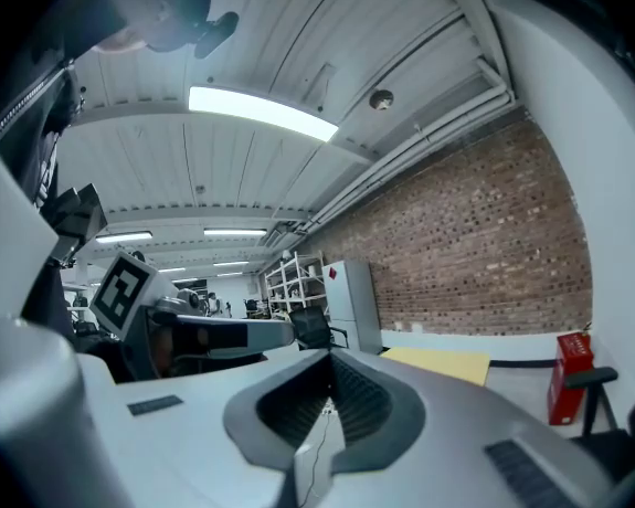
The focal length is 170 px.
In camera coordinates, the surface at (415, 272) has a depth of 183.6 centimeters.
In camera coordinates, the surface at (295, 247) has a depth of 478.3 centimeters.
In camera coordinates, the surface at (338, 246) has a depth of 312.1 centimeters.
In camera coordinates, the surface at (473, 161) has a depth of 118.1 centimeters.
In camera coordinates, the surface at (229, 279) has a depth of 501.5 centimeters.
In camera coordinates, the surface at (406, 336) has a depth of 190.2 centimeters.
